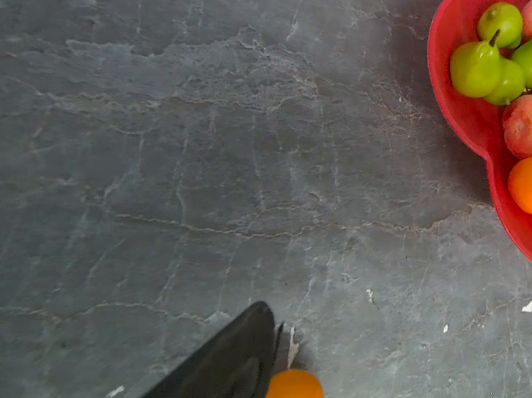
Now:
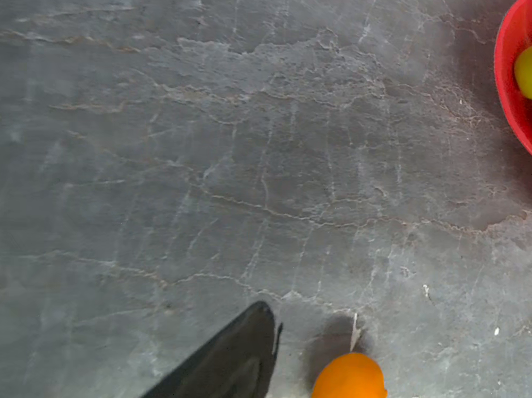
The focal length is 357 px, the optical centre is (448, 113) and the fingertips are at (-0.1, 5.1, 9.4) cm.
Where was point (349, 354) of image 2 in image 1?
[286, 372]
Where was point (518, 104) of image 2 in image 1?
[455, 101]
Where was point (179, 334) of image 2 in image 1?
[78, 375]
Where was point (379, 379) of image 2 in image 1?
[318, 395]
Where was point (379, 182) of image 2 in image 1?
[314, 187]
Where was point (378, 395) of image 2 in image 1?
out of view
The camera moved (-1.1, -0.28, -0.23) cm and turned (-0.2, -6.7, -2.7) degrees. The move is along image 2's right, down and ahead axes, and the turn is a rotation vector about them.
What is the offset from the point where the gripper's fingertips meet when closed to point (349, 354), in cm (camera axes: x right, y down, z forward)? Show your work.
Same point in image 1: (286, 372)
Lens distortion: small
Without the rotation = (286, 372) rotated by (0.2, 6.7, 2.7) degrees = (323, 352)
Disparity in x = 323 - 349 = -26 px
Pixels from centre = 323 - 448 = -125 px
Depth = (focal length * move right - pixels from centre * move ahead) / disparity = (357 * (-1.1) - (-125) * (-0.23)) / (-26) = (-392.7 - 28.75) / (-26) = -421.45 / (-26) = 16.2 cm
Right of the camera ≈ -4.5 cm
Down from the camera ≈ 10.2 cm
From the fingertips = (right, down, depth) - fingertips = (-4.5, 10.2, 16.2) - (-0.1, 5.1, 9.4) = (-4.4, 5.1, 6.8) cm
If I closed now, would that point be between the fingertips? no
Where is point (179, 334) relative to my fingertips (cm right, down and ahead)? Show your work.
Same point in image 1: (78, 375)
Lens distortion: small
Without the rotation = (78, 375) rotated by (0.2, 6.7, 2.7) degrees = (146, 331)
Disparity in x = 146 - 179 = -33 px
Pixels from centre = 146 - 448 = -302 px
Depth = (focal length * move right - pixels from centre * move ahead) / disparity = (357 * (-1.1) - (-302) * (-0.23)) / (-33) = (-392.7 - 69.46) / (-33) = -462.16 / (-33) = 14.0 cm
Right of the camera ≈ -10.6 cm
Down from the camera ≈ 8.1 cm
From the fingertips = (right, down, depth) - fingertips = (-10.6, 8.1, 14.0) - (-0.1, 5.1, 9.4) = (-10.5, 3.0, 4.6) cm
If I closed now, would that point be between the fingertips? no
